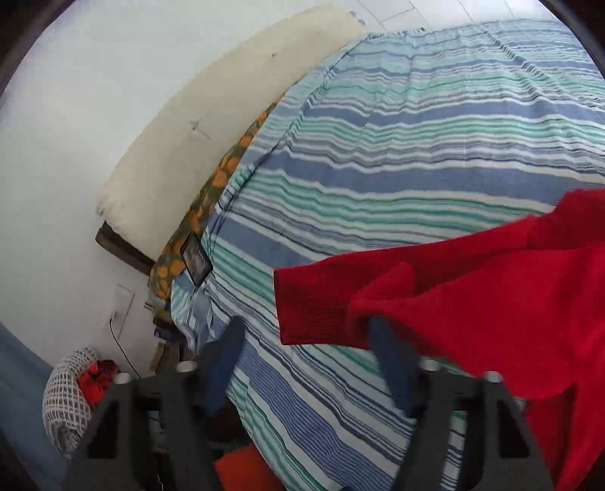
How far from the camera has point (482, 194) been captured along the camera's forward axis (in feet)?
0.786

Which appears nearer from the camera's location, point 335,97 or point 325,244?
point 325,244

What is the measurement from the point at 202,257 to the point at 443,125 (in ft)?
2.035

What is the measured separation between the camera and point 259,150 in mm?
553

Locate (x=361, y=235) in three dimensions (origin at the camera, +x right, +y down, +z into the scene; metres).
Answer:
(0.091, -0.039, 0.370)

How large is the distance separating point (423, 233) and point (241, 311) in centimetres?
35.6

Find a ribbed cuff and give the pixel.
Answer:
[302, 298]

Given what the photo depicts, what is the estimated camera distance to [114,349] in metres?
0.811

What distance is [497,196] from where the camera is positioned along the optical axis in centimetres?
22.1

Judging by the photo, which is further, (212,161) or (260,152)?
(212,161)

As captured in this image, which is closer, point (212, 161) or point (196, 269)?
point (196, 269)

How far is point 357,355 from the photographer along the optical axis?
0.901 feet

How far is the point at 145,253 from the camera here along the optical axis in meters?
0.714

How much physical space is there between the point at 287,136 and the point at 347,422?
23.62 inches

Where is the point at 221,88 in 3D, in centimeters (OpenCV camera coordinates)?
(-27.2, -55.9, 57.1)

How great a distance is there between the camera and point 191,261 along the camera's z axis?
570 mm

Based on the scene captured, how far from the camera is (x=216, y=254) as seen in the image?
515mm

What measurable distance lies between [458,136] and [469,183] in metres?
0.123
